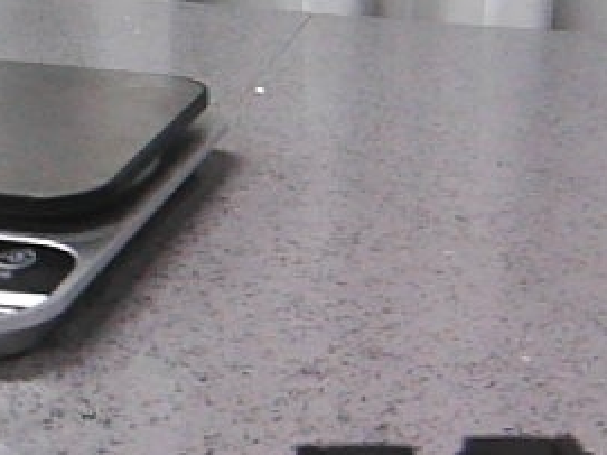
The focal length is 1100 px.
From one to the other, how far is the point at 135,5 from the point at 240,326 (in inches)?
18.73

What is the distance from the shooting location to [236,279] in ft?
1.273

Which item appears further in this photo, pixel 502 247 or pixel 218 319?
pixel 502 247

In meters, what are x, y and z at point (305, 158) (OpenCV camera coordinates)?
(0.001, -0.032, 0.504)

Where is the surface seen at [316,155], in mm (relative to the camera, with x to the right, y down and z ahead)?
(6, -33, 508)

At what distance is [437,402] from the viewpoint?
0.315 metres

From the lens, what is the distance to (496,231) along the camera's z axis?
429mm

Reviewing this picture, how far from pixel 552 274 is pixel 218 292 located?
120mm

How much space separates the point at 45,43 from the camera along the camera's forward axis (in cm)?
67.9

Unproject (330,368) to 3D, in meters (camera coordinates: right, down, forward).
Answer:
(0.008, 0.042, 0.332)

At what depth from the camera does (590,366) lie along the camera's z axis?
33.3 cm

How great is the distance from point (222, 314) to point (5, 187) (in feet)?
0.265

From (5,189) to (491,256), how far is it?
6.75 inches

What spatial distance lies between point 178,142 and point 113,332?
0.114 m

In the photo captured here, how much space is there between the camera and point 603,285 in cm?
38.6

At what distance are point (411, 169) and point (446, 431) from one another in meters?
0.207

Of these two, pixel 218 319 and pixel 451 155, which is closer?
pixel 218 319

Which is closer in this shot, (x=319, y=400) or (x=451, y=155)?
(x=319, y=400)

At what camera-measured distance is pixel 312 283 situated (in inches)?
15.17

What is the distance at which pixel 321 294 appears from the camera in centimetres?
37.6

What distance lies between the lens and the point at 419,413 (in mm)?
310

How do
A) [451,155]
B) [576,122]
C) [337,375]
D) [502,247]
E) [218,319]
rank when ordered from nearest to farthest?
[337,375] < [218,319] < [502,247] < [451,155] < [576,122]

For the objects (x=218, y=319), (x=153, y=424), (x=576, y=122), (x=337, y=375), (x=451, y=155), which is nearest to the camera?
(x=153, y=424)
